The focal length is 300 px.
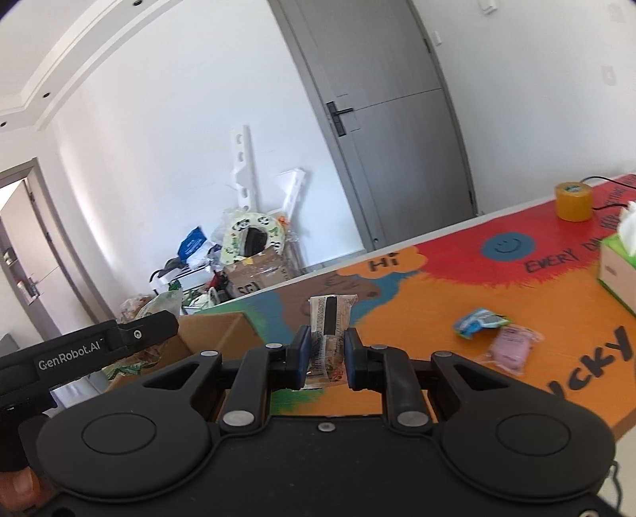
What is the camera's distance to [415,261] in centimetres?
47.9

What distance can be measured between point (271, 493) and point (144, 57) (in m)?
2.422

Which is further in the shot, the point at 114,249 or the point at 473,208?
the point at 114,249

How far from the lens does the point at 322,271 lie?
576mm

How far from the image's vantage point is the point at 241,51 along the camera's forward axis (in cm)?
147.6

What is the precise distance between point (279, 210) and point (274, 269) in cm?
37.1

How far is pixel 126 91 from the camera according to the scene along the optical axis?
5.056 ft

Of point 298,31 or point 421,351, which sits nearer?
point 421,351

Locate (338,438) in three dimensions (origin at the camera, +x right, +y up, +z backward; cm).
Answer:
(0.2, -3.5, -5.2)

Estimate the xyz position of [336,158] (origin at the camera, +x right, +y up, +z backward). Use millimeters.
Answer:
(63, 649, -1782)

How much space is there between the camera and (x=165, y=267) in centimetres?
201.9

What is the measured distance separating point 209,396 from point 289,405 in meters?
0.260

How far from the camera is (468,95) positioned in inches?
51.62

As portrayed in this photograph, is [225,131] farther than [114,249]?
No

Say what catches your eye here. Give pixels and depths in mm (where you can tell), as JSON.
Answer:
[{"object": "yellow tape roll", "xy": [572, 201], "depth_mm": 368}, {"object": "colourful table mat", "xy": [417, 313], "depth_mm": 366}, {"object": "green tissue box", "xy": [618, 271]}, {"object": "blue snack packet", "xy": [479, 321], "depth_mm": 273}]

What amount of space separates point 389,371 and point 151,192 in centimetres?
230.9

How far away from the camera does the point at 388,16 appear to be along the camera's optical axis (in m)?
1.350

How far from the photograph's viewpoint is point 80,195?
1897 mm
